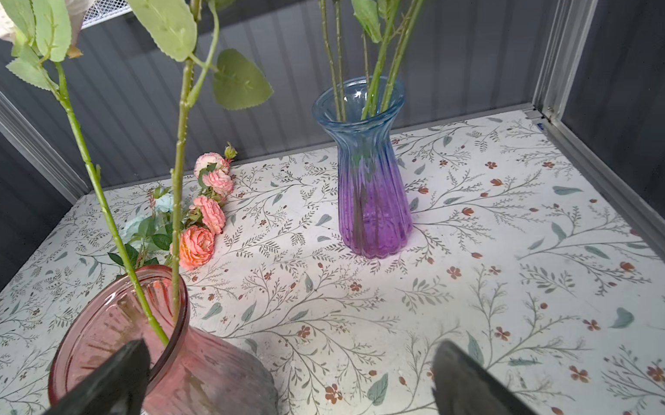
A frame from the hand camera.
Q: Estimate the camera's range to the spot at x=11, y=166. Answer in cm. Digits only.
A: 62.0
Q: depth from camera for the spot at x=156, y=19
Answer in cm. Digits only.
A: 11.9
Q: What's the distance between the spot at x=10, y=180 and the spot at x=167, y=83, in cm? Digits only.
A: 48.4
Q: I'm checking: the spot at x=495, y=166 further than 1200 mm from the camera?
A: No.
